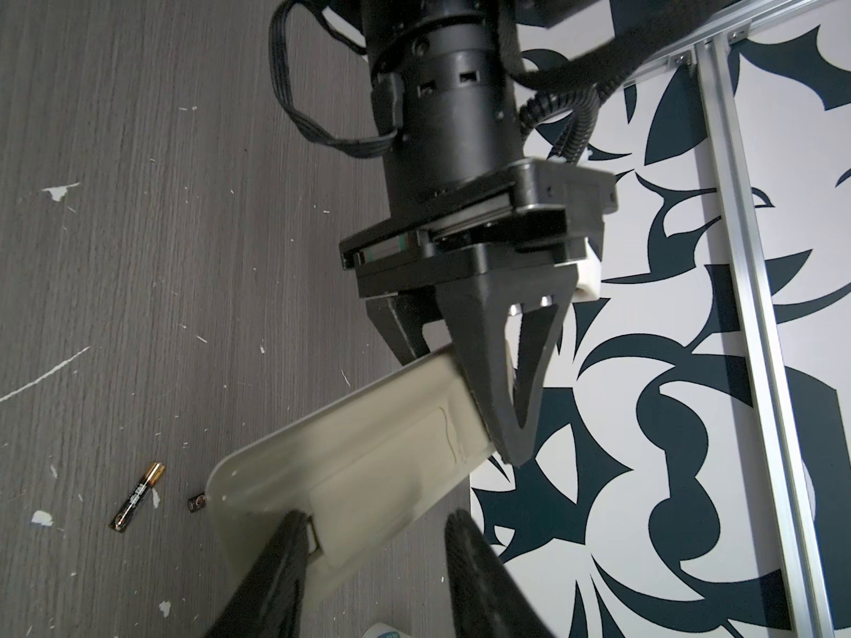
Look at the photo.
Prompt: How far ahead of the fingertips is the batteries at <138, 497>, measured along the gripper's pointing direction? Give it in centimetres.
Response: 11.1 centimetres

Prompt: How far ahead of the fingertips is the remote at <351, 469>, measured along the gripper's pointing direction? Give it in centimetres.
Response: 1.6 centimetres

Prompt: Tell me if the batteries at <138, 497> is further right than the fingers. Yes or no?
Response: no

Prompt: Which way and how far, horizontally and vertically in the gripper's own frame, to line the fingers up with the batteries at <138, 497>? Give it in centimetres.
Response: 16.5 centimetres left; 12.6 centimetres down

